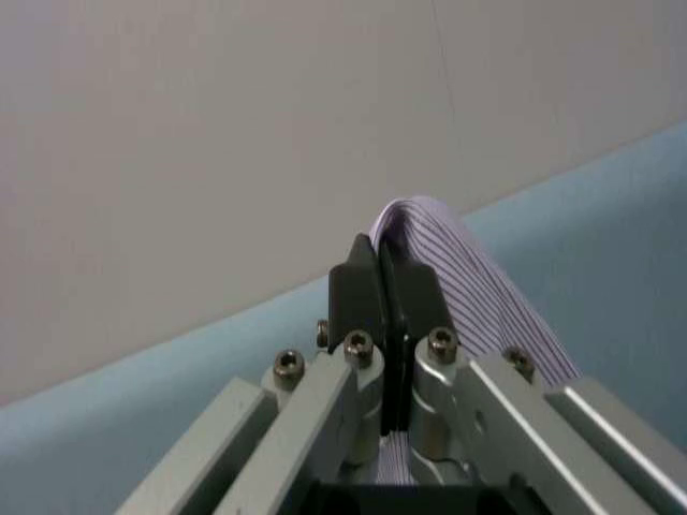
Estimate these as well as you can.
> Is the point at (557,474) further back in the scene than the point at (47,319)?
No
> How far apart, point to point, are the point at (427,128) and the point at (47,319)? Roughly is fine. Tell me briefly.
Straight line: 24 inches.
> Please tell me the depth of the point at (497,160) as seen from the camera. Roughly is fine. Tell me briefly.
It's 19 inches away.
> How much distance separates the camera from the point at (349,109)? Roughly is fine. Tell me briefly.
About 19 inches.
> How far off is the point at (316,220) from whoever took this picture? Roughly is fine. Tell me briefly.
20 inches from the camera.
